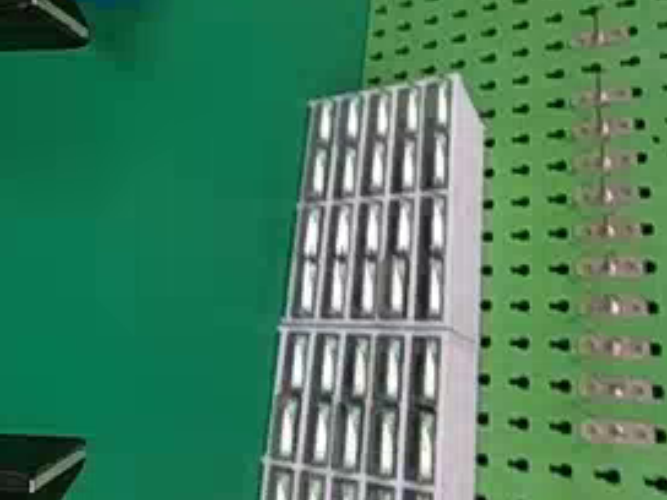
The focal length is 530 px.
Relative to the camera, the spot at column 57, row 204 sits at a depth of 424 millimetres.
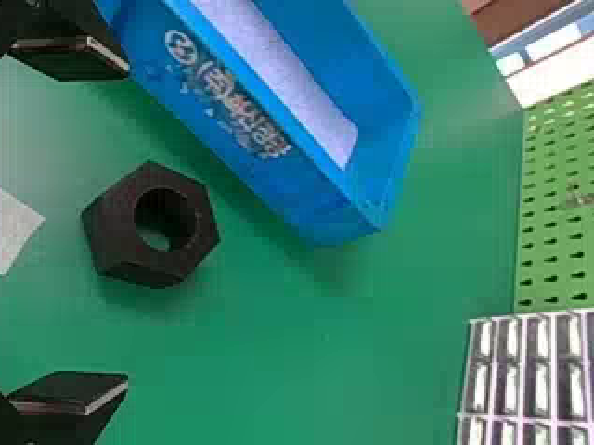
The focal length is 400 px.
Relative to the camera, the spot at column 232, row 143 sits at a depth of 404 millimetres.
